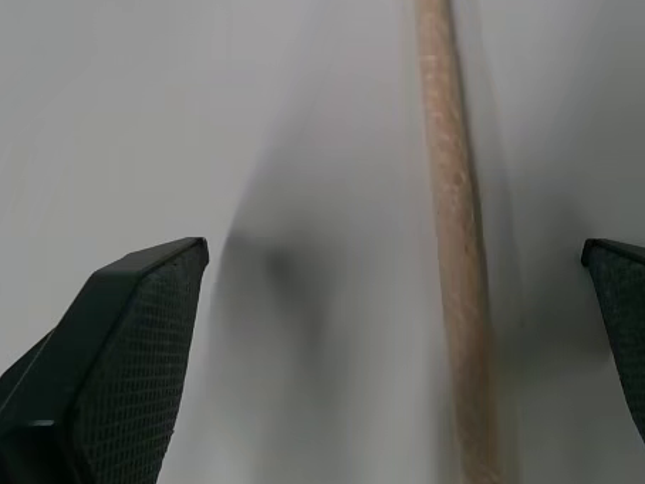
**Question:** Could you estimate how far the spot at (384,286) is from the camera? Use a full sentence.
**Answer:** The distance from the camera to the spot at (384,286) is 0.099 meters.

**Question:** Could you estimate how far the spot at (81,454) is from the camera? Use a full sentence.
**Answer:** The distance from the camera to the spot at (81,454) is 0.059 meters.

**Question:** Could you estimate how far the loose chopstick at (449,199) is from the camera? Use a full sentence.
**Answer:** The distance from the camera to the loose chopstick at (449,199) is 0.095 meters.

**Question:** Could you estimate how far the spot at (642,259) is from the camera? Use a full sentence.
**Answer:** The distance from the camera to the spot at (642,259) is 0.082 meters.

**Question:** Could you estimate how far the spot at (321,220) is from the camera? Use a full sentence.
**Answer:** The distance from the camera to the spot at (321,220) is 0.104 meters.

